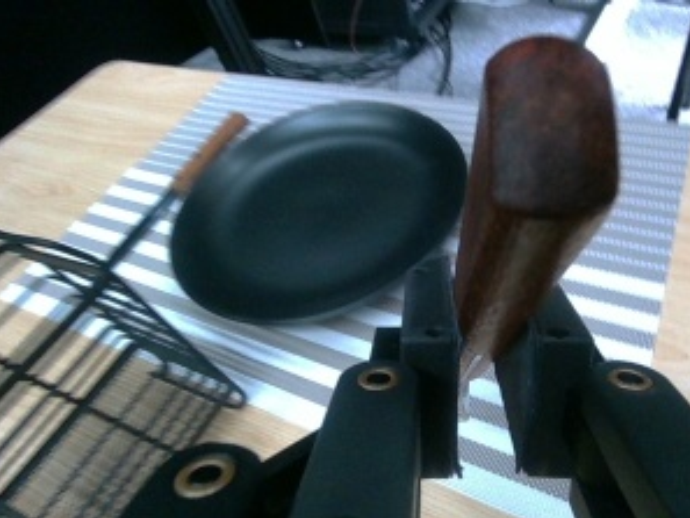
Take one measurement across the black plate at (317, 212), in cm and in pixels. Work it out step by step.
Real size ≈ 20.5 cm
Opposite edges: (184, 288), (449, 137)
Apparent size = sqrt((449 - 184)^2 + (288 - 137)^2) = 305 px
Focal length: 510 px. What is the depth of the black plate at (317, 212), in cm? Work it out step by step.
Depth = focal length * real size / apparent size = 510 * 20.5 / 305 = 34.3 cm
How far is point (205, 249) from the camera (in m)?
0.350
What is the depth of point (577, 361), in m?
0.074
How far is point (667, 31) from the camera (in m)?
1.458
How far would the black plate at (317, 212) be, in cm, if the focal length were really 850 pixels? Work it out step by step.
Depth = focal length * real size / apparent size = 850 * 20.5 / 305 = 57.1 cm
